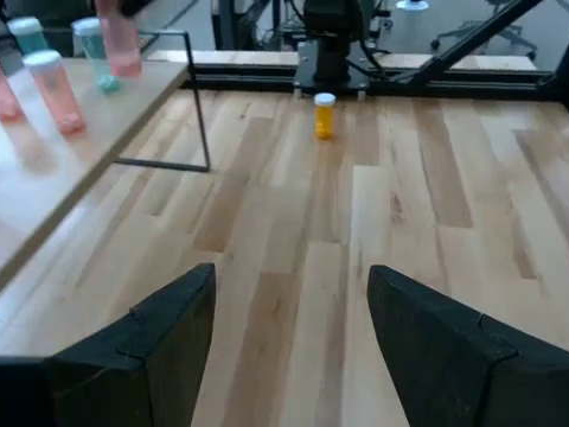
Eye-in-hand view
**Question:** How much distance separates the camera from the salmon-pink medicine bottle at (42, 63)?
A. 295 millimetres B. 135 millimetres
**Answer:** A.

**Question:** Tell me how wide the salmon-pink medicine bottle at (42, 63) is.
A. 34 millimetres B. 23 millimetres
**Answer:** B.

